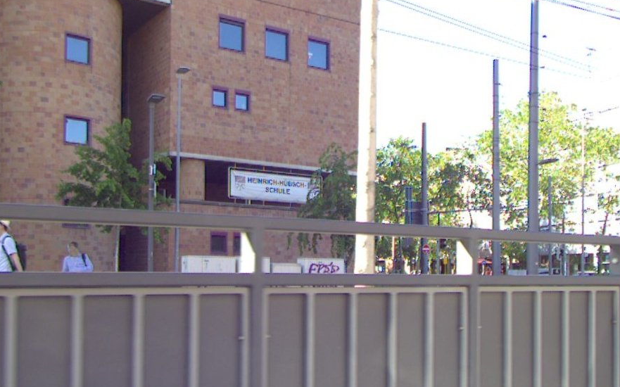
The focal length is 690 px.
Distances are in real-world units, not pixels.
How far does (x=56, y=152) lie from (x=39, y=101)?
81.5 inches

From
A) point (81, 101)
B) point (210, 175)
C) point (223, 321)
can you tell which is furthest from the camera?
point (210, 175)

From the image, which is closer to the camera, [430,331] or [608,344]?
[608,344]

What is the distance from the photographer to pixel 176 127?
104 ft

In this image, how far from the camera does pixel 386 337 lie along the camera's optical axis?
43.4ft

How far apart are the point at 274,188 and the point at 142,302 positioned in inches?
807

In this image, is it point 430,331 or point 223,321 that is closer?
point 223,321

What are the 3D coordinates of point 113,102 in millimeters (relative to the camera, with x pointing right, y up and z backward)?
(-8827, 3886, -31418)

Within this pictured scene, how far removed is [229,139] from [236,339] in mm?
21929

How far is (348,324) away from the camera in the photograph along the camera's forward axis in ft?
44.4

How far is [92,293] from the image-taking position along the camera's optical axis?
13.8 m

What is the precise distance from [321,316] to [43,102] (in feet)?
64.4

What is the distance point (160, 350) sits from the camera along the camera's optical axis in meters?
10.9

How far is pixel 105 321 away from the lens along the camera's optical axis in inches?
471

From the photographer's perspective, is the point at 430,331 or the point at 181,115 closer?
the point at 430,331

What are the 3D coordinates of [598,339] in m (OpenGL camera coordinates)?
(0.97, -0.47, -2.31)

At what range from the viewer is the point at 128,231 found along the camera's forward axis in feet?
114

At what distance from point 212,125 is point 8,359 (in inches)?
937

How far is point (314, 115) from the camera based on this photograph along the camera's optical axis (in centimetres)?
3625

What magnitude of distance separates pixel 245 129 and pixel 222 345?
22995mm

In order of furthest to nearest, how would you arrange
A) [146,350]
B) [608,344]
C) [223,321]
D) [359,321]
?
1. [359,321]
2. [223,321]
3. [146,350]
4. [608,344]

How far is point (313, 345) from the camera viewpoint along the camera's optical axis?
11.4 metres

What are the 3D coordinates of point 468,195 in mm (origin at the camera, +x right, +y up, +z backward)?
(14250, -296, -63045)
